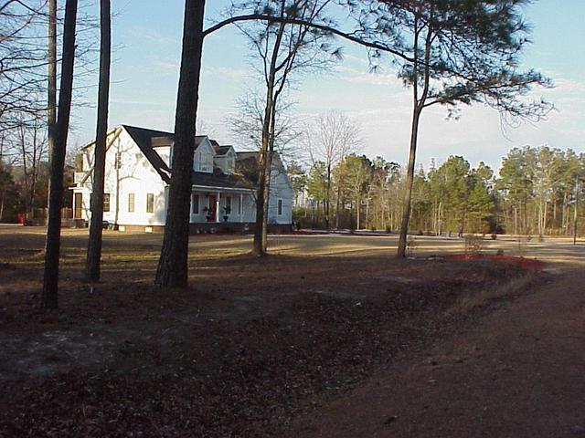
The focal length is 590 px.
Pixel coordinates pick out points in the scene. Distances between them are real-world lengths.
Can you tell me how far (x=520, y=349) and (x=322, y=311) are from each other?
12.7 feet

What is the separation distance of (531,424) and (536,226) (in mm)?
69549

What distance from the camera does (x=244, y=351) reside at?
26.0 feet

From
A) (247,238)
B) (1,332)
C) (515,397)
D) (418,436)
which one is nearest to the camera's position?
(418,436)

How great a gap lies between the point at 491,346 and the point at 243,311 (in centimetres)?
389

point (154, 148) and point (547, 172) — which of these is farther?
point (547, 172)

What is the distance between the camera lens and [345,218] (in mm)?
60062

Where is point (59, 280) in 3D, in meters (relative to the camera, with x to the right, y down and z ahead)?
(-4.36, 1.16, 11.15)

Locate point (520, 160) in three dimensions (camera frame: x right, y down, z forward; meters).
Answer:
(29.91, -7.73, 77.94)

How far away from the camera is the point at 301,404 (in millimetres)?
6609

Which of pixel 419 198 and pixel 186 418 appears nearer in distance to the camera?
pixel 186 418

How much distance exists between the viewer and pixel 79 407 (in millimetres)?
5426

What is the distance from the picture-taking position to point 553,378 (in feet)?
20.6

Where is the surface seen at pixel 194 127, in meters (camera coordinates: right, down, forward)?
(-1.67, -1.57, 10.12)

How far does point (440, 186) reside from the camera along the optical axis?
6844 centimetres

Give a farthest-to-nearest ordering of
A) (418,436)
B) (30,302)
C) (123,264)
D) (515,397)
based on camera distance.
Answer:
(123,264) > (30,302) > (515,397) > (418,436)

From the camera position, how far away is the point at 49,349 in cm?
658

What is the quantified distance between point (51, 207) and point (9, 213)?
154 ft

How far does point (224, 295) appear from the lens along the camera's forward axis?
10922mm

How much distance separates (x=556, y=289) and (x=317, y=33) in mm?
9652

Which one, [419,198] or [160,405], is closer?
[160,405]

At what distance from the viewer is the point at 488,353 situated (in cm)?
776

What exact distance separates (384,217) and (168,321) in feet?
191
